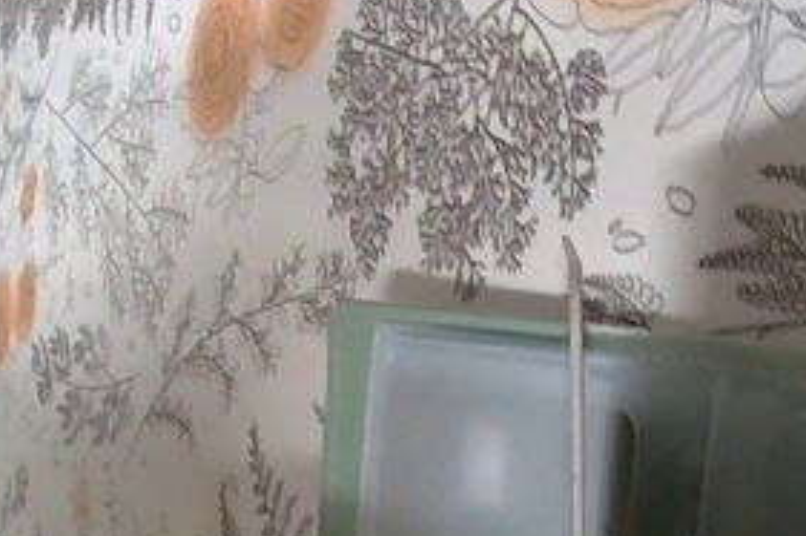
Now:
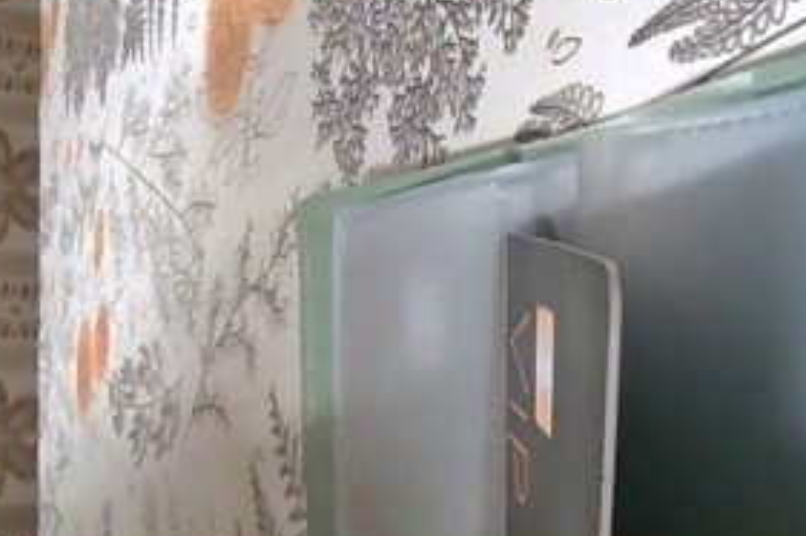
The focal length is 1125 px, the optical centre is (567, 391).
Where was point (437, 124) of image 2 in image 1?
[476, 251]
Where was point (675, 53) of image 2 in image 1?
[744, 292]
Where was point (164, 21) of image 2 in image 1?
[136, 6]
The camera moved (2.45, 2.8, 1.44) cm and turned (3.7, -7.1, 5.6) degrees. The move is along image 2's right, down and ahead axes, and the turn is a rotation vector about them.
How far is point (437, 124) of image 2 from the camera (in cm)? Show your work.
Same point in image 1: (476, 251)
Lens distortion: small
Without the rotation = (476, 251) rotated by (-3.7, 7.1, -5.6) degrees = (606, 327)
Parallax in y = 327 − 124 = 203 px
Pixels from centre = 327 − 391 = -64 px
Depth = (focal length × move down − pixels from centre × move ahead) ÷ parallax = (1125 × 2.8 − (-64) × 1.44) ÷ 203 = (3150 − (-92.16)) ÷ 203 = 3242.16 ÷ 203 = 16.0 cm
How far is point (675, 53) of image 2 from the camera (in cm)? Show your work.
Same point in image 1: (744, 292)
Lens distortion: small
Without the rotation = (744, 292) rotated by (-3.7, 7.1, -5.6) degrees = (882, 339)
Parallax in y = 339 − 53 = 286 px
Pixels from centre = 339 − 391 = -52 px
Depth = (focal length × move down − pixels from centre × move ahead) ÷ parallax = (1125 × 2.8 − (-52) × 1.44) ÷ 286 = (3150 − (-74.88)) ÷ 286 = 3224.88 ÷ 286 = 11.3 cm
